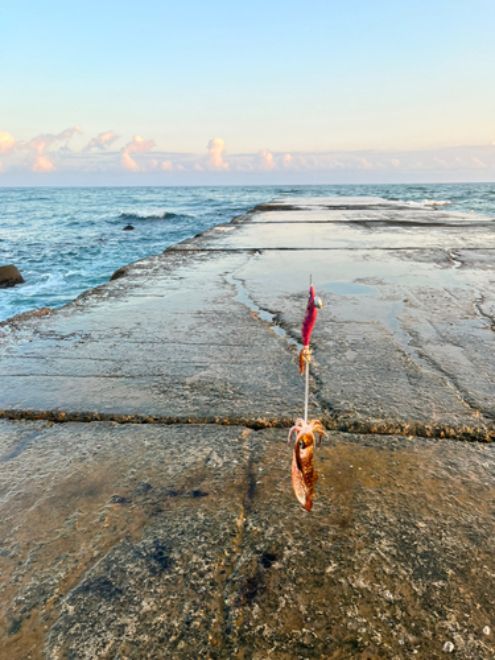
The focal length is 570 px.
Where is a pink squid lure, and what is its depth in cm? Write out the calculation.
Location: (309, 325)
Opposite edges: (301, 375), (312, 284)
Size in pixels = sqrt((312 - 301)^2 + (375 - 284)^2) = 92 px
Actual size: about 10.5 cm
Distance = focal length * actual size / size in pixels = 570 * 10.5 / 92 = 65.1 cm
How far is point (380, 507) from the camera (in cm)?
97.2
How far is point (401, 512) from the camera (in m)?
0.958
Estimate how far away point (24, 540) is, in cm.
92.0
